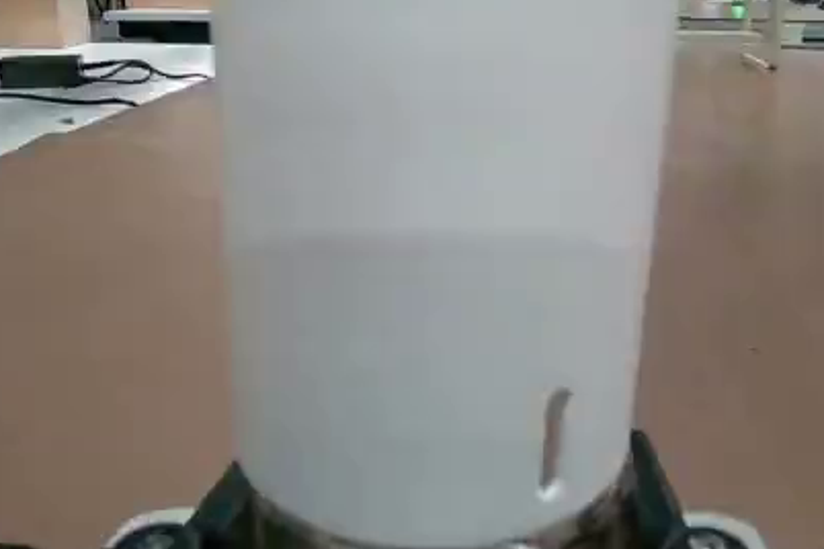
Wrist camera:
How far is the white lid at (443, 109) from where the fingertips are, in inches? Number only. 3.6
